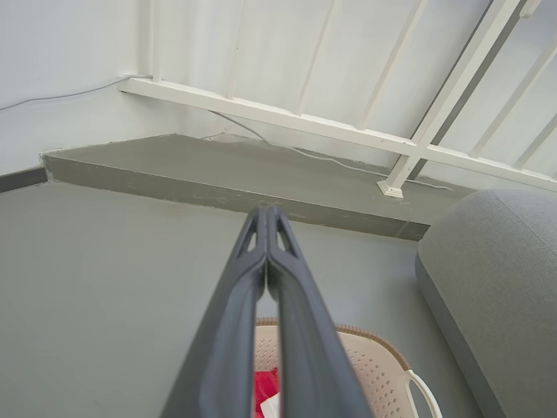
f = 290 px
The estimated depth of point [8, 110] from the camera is 52.0 centimeters.
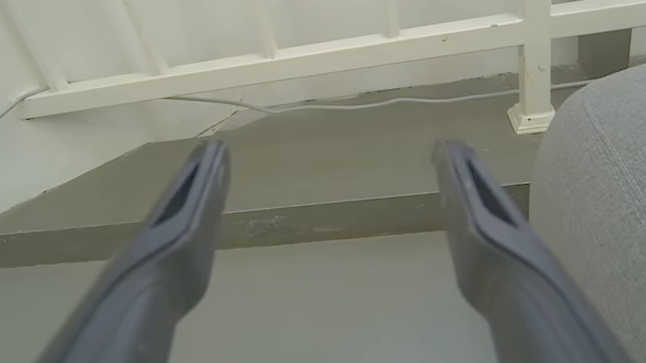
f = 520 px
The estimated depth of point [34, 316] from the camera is 82.1 centimeters.
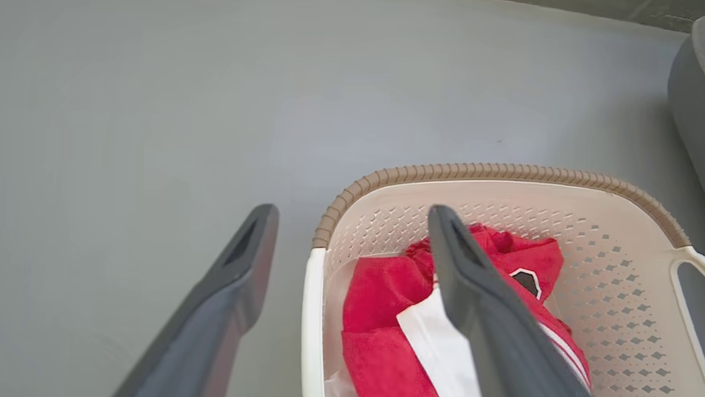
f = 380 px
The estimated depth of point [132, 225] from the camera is 34.3 centimeters.
